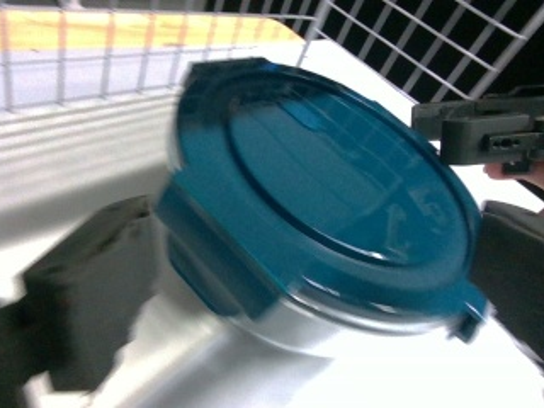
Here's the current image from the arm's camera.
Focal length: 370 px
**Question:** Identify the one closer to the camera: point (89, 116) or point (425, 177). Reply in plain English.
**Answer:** Point (425, 177) is closer.

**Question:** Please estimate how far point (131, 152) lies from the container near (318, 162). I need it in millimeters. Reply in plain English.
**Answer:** Just about 110 millimetres.

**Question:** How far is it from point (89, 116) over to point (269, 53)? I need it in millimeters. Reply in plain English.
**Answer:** Approximately 255 millimetres.

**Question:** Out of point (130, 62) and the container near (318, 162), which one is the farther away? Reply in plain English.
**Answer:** Point (130, 62) is more distant.

